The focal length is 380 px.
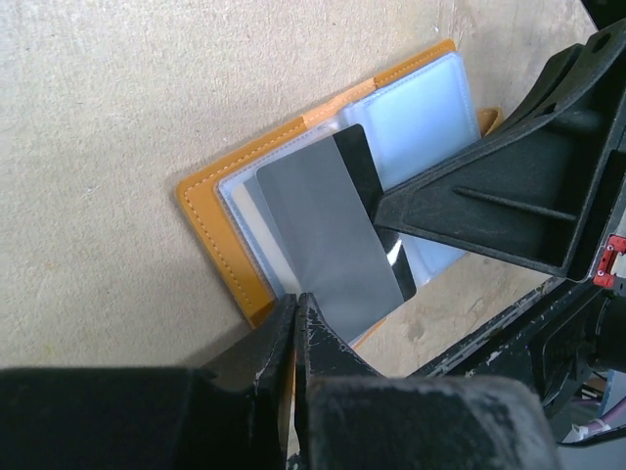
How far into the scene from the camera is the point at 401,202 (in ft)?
0.531

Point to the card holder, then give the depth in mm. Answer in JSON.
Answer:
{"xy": [209, 220], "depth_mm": 132}

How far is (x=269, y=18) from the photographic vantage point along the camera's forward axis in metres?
0.141

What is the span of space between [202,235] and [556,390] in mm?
302

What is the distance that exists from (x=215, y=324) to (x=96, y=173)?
0.065 meters

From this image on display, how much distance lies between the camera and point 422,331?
0.691ft

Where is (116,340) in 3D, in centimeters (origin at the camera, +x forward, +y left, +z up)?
(12.2, 6.5, -3.3)

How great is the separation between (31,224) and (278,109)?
9.0 cm

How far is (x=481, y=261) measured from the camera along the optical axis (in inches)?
9.39

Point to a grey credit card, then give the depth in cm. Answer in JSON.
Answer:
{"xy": [323, 235], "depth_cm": 15.6}

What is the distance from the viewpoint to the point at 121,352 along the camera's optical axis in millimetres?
123

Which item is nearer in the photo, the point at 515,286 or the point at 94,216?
the point at 94,216

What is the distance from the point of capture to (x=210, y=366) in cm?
8.0

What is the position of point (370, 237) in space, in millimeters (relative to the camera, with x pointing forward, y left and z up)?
(168, -23, 0)

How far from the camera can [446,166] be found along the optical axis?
0.159m

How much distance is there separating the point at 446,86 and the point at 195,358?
0.562 ft

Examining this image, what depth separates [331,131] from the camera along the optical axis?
0.515 feet

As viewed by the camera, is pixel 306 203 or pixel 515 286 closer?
pixel 306 203

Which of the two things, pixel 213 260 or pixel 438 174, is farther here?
pixel 438 174
